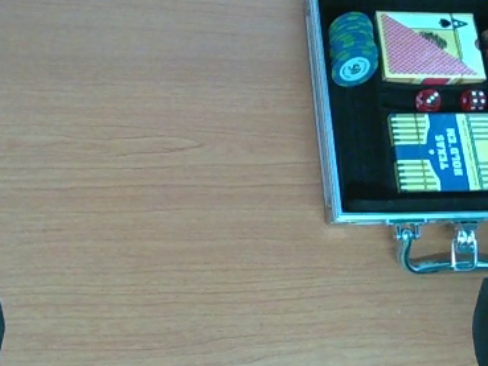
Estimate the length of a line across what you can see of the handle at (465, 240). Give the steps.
Physical span ≈ 3.7 cm
Opposite edges: (465, 222), (467, 271)
Span in the image = √((467 − 465)² + (271 − 222)²) = 49 px
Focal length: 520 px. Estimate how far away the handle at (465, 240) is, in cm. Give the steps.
Depth = focal length × physical span ÷ span in the image = 520 × 3.7 ÷ 49 = 39.3 cm
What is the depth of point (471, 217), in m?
0.395
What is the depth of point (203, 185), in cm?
41.1
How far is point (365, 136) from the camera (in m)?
0.423
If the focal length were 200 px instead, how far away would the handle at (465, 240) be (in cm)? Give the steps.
Depth = focal length × physical span ÷ span in the image = 200 × 3.7 ÷ 49 = 15.1 cm
